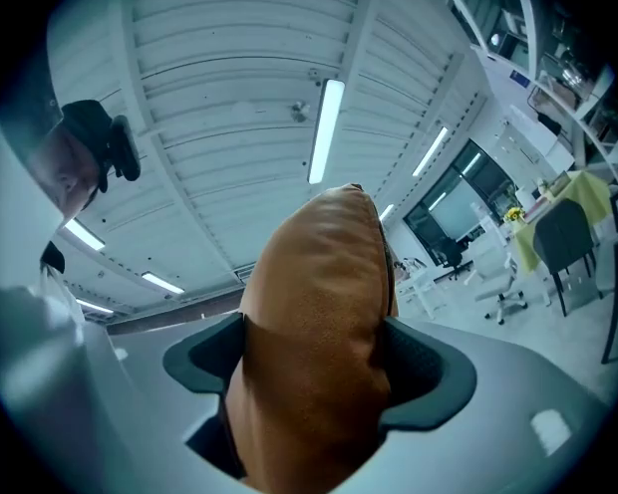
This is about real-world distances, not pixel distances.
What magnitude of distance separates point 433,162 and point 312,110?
394.7 cm

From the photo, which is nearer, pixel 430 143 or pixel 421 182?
pixel 430 143

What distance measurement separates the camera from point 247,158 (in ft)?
5.035

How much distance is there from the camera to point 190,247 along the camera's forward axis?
2.265 m

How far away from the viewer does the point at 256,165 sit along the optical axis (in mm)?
1666

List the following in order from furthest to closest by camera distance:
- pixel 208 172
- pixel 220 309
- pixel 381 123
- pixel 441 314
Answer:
pixel 220 309, pixel 441 314, pixel 381 123, pixel 208 172

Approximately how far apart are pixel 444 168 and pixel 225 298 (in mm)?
7139

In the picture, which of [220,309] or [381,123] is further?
[220,309]

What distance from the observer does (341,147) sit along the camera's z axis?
75.33 inches

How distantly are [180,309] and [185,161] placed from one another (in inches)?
166.08

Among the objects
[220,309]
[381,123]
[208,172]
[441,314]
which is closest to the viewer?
[208,172]

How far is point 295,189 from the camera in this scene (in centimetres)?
228.8

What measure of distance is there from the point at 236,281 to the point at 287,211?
8.562 ft

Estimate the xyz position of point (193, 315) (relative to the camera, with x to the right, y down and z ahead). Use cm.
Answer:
(-319.4, 192.9, 341.9)

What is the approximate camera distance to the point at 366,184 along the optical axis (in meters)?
2.922

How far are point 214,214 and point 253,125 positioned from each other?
4.499ft

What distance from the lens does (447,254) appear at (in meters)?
3.324

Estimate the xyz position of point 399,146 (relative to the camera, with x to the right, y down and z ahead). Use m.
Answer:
(1.708, -1.881, 2.247)

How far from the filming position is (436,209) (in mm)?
3755

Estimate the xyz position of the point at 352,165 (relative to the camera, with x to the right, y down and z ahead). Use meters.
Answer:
(0.738, -1.379, 2.303)

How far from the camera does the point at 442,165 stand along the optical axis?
9.933 ft

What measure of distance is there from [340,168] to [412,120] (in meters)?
1.594

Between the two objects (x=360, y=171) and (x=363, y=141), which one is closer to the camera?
(x=363, y=141)
